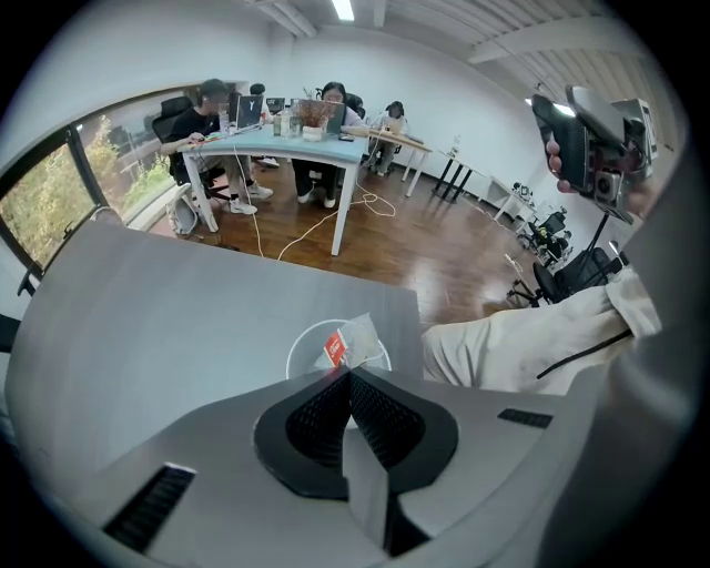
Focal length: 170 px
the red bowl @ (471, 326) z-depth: Not in view.
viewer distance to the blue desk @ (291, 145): 0.65 metres.
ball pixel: Not visible.
